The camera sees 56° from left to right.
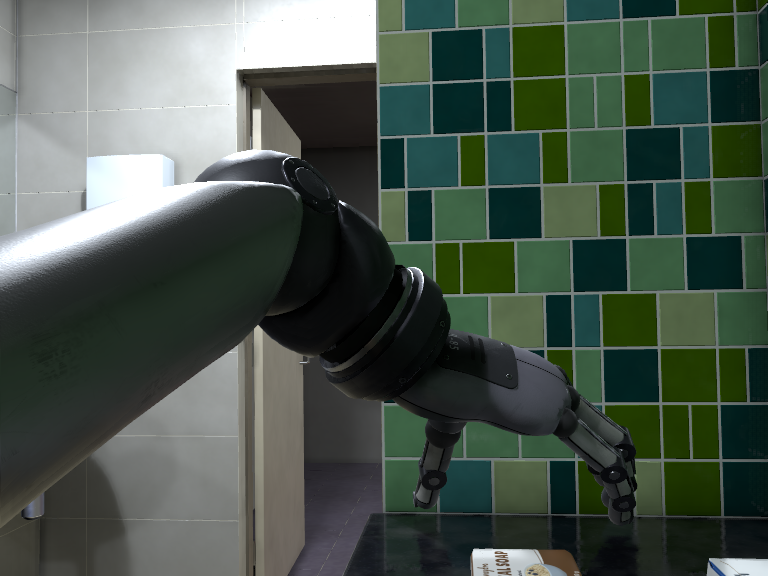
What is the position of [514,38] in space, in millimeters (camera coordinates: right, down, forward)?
(119, -227, 657)

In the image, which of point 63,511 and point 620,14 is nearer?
point 620,14

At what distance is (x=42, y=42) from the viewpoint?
2720 mm

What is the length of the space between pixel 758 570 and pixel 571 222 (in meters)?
0.384

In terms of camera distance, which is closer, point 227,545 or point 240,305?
point 240,305

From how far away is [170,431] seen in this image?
2.610 m

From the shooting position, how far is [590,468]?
0.387m

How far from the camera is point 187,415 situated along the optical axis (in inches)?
102.58

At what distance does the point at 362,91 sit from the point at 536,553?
4.149 metres

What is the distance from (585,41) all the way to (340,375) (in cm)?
47.0

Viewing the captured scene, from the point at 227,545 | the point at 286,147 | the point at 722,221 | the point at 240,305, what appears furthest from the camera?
the point at 286,147

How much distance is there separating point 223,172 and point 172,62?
8.557ft

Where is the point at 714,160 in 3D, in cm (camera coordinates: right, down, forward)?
(29.1, -11.2, 63.5)

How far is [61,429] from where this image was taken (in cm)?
16.1

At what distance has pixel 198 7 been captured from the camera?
2.662 meters

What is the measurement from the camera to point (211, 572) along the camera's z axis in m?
2.574

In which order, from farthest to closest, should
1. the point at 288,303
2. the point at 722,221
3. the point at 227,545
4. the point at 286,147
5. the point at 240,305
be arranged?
the point at 286,147
the point at 227,545
the point at 722,221
the point at 288,303
the point at 240,305

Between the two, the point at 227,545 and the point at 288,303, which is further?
the point at 227,545

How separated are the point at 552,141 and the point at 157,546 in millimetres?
2421

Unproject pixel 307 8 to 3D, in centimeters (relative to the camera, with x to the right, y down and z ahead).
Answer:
(-27.8, -101.4, 261.9)

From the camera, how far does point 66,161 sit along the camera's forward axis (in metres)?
2.691

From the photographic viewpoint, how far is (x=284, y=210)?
0.265 meters

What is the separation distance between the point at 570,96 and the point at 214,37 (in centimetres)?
227.7
